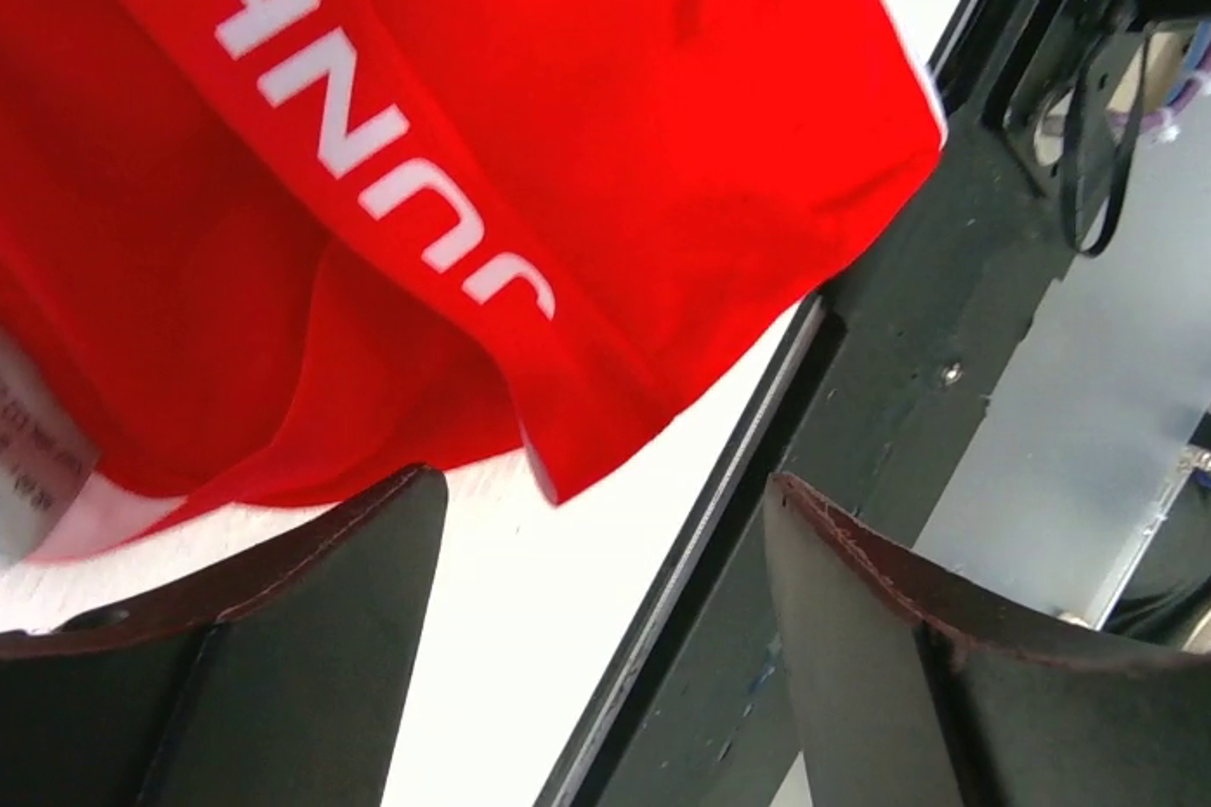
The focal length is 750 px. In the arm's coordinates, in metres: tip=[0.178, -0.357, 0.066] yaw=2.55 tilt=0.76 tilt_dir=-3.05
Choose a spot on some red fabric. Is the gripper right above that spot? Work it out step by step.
Red fabric: at (677, 125)
Going straight down, the gripper lands at: (594, 481)
Offset right in the picture ≈ 0.050 m
Offset up in the picture ≈ 0.062 m
Picture right, in the arm's axes = (cos(yaw), sin(yaw)) = (cos(2.55), sin(2.55)) = (-0.830, 0.558)
Picture up, in the arm's axes = (-sin(yaw), cos(yaw)) = (-0.558, -0.830)
Move = offset right × picture right + offset up × picture up = 0.050 × (-0.830, 0.558) + 0.062 × (-0.558, -0.830) = (-0.076, -0.024) m
New position = tip + move = (0.178, -0.357) + (-0.076, -0.024) = (0.102, -0.381) m
Distance to move = √((-0.076)² + (-0.024)²) = 0.080 m
Lined up (within 0.02 m)? 0.080 ≥ 0.02, so no
